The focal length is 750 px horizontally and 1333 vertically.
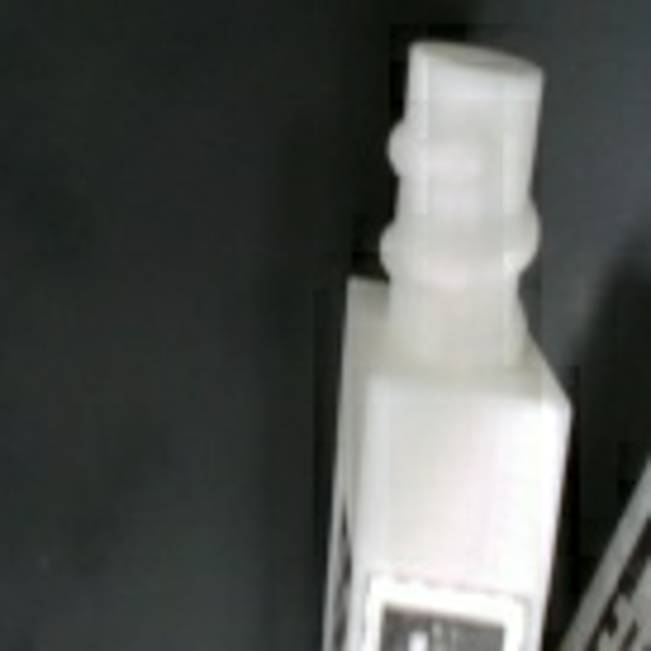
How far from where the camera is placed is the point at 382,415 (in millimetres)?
114

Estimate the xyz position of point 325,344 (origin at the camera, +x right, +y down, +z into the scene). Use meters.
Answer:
(0.000, 0.002, 0.142)

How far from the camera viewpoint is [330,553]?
14.9 cm

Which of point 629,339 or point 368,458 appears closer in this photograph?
point 368,458

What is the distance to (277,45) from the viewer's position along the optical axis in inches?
5.22

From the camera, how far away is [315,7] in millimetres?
132

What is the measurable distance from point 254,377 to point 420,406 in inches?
1.55

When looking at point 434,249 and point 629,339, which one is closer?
point 434,249

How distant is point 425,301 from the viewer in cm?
11.8

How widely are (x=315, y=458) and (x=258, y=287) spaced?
22 mm

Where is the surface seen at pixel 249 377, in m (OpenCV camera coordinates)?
(-0.014, 0.006, 0.142)

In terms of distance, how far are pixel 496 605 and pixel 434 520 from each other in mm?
13

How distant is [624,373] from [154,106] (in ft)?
0.303

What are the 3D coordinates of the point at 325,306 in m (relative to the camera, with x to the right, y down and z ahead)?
(0.000, -0.002, 0.141)

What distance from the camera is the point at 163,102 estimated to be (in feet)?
0.436

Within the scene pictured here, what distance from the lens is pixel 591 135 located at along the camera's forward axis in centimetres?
13.9

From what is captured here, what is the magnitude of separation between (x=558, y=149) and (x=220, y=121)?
2.39 inches

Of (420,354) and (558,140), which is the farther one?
(558,140)

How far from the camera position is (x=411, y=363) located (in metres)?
0.117

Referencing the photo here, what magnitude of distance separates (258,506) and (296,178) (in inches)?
1.47

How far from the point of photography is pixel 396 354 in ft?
0.388
